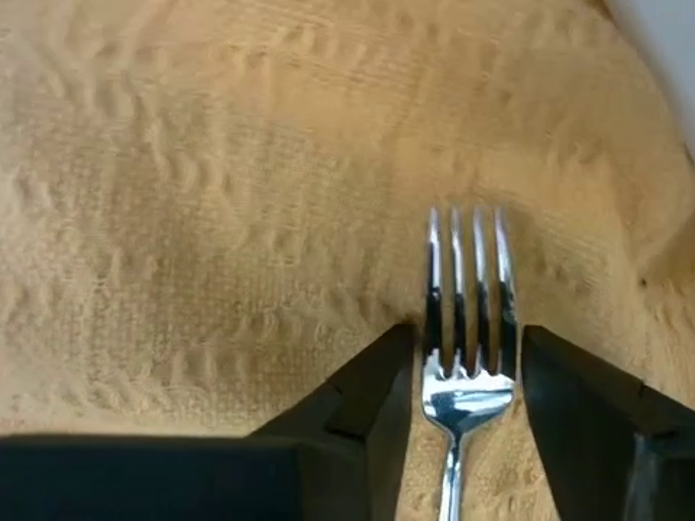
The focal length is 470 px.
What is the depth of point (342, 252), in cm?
10.0
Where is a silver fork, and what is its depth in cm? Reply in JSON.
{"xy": [465, 395], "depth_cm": 10.0}
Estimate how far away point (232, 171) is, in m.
0.095
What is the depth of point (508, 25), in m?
0.097
